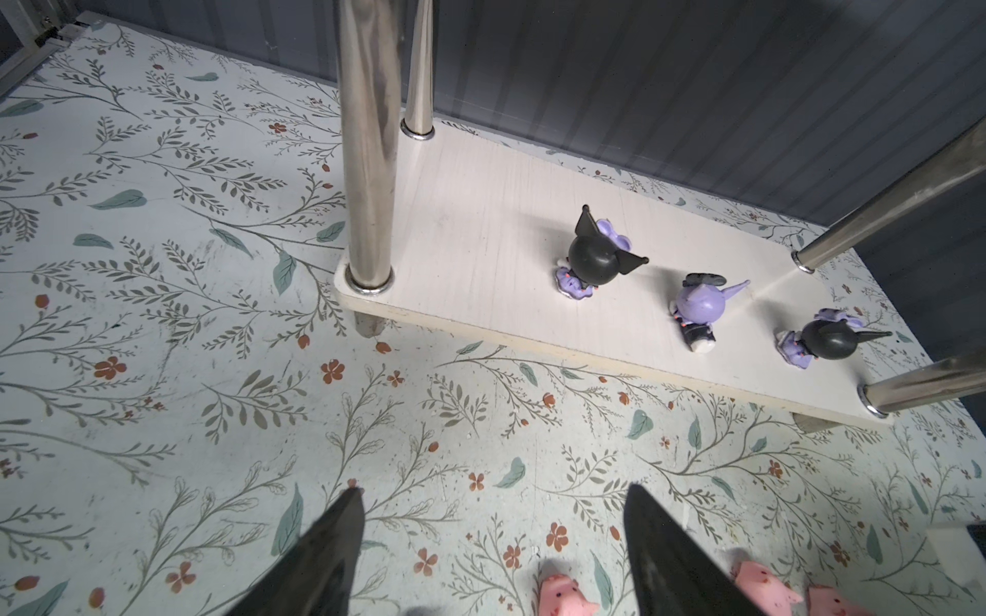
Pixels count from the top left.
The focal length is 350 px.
Which way should the camera turn, left or right, for the lavender figurine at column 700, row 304 to still be visible after whatever is at the centre of the current view has left the frame?
right
Is the gripper's right side, from the camera's view, the side facing the lavender figurine?
yes
